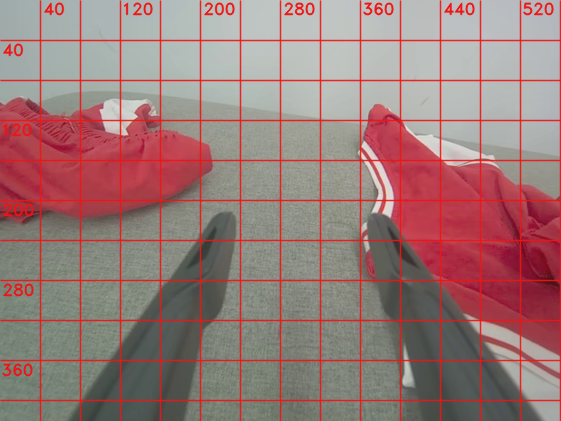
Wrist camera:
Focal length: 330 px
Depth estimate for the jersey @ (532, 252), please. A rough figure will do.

21 cm.

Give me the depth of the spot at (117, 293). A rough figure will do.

19 cm.

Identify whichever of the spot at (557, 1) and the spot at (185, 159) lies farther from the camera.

The spot at (557, 1).

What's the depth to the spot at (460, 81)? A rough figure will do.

58 cm.

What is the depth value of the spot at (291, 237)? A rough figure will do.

24 cm.

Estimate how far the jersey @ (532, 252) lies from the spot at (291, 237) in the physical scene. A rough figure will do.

17 cm.

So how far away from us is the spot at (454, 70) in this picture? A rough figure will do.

57 cm.

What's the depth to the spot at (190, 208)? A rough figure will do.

25 cm.

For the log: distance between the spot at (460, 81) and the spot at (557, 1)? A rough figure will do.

18 cm.

